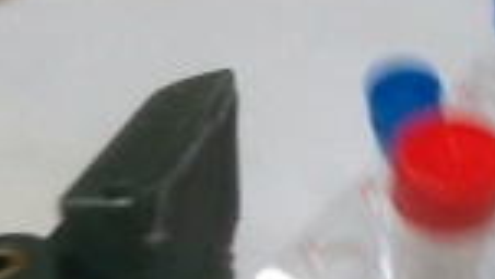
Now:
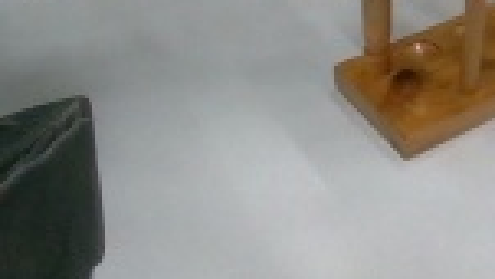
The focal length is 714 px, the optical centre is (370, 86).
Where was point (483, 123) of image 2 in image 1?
out of view
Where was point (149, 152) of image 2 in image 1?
out of view
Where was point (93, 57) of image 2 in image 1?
out of view
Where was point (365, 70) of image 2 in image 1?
out of view
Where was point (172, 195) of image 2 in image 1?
out of view
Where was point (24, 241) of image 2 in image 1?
on the gripper
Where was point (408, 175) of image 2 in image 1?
out of view
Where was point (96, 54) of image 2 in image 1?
out of view
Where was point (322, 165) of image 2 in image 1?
out of view
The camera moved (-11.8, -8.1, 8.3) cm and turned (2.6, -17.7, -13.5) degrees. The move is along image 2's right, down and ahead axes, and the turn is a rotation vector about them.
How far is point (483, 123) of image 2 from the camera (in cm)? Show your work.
Match in image 1: out of view, so can't triangulate
Depth ~ 35.3 cm
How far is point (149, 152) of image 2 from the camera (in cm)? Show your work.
Match in image 1: out of view, so can't triangulate
Depth ~ 34.6 cm
